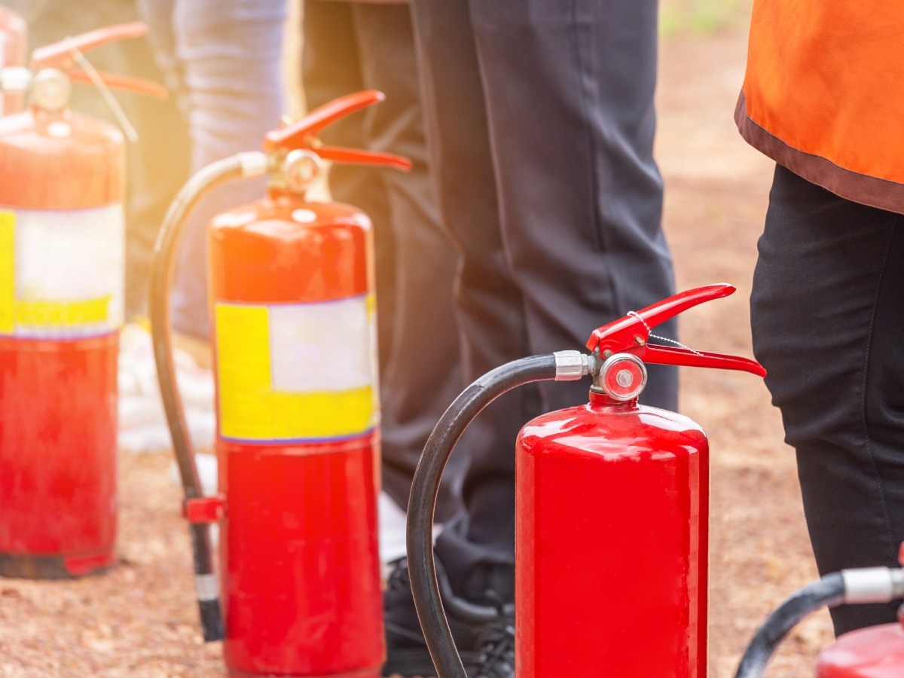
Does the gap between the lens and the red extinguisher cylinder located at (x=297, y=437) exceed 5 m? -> no
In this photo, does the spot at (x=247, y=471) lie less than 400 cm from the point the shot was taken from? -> yes
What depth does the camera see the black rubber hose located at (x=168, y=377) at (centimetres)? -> Depth: 211.4 cm.
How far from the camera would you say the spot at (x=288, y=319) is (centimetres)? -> Close to 198.7 cm.
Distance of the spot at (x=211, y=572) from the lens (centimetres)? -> Roughly 210.2 cm.
